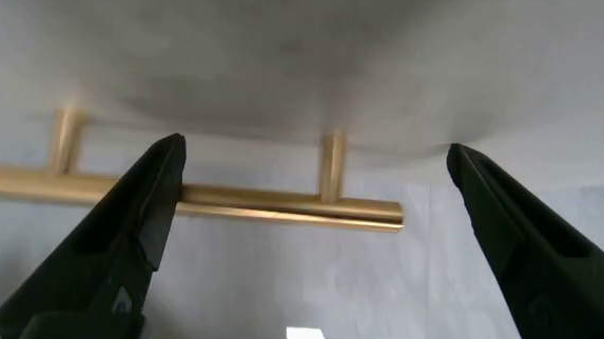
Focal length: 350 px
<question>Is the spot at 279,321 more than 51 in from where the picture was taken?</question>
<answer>No.</answer>
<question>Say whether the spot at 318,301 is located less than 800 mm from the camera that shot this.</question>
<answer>Yes.</answer>
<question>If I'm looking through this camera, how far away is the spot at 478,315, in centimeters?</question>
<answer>56.4 cm.</answer>
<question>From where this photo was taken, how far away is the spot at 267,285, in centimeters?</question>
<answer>52.9 cm.</answer>
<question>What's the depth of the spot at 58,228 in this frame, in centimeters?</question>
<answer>50.3 cm.</answer>
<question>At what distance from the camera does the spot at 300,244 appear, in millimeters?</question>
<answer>543 mm.</answer>
